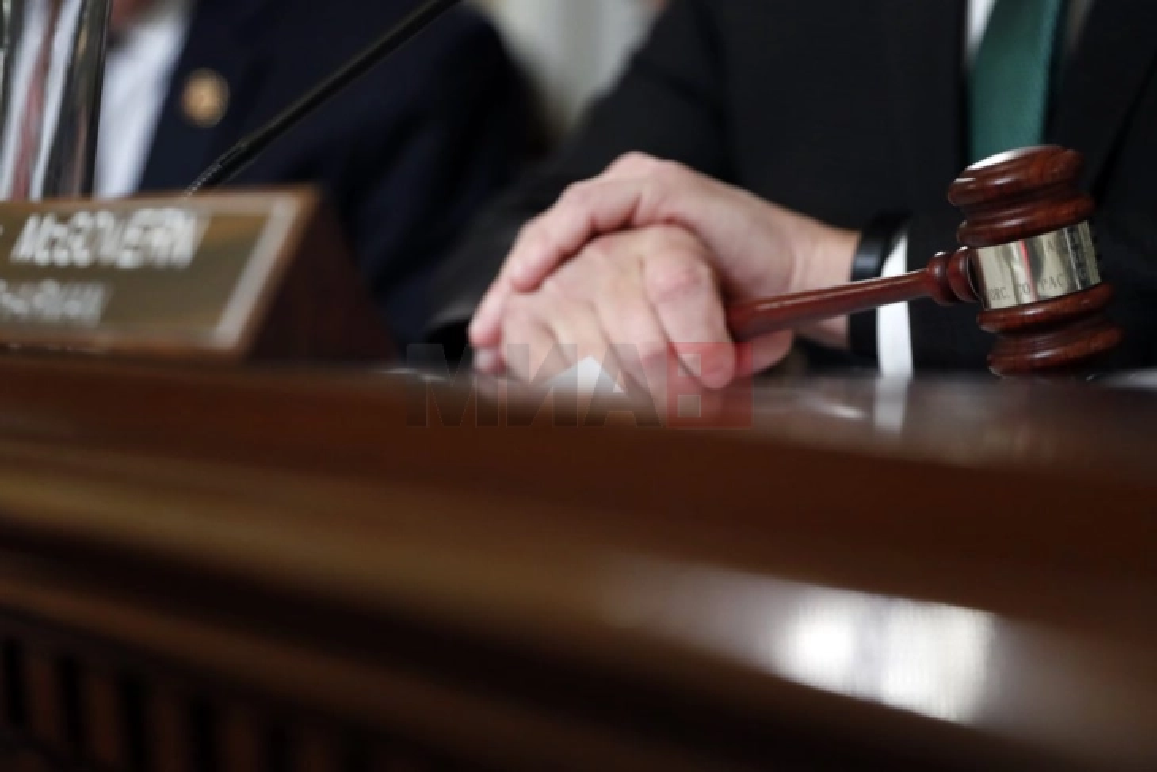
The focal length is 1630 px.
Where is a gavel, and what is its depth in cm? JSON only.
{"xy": [994, 270], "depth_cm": 66.5}
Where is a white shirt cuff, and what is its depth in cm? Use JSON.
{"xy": [894, 322], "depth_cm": 79.7}
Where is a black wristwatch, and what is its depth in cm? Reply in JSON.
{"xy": [872, 268], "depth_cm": 79.0}
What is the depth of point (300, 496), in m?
0.53
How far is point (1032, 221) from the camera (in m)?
0.65
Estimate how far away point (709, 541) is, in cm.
48.9
